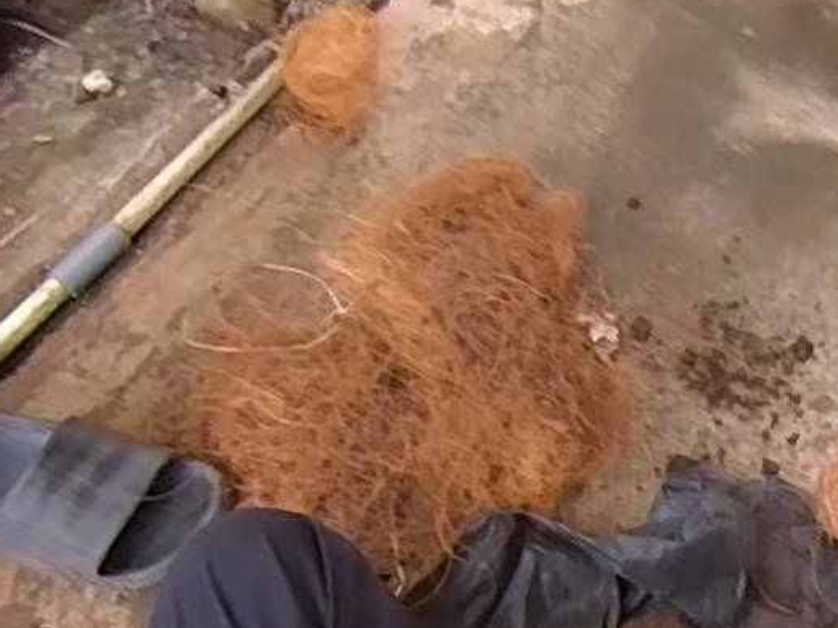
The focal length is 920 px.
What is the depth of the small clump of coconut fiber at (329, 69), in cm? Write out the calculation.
Edges: (338, 2), (338, 136)
Actual span ≈ 13.0 cm
Span in pixels = 136 - 2 = 134 px
Distance from the camera = focal length * actual span / span in pixels = 920 * 13.0 / 134 = 89.3 cm
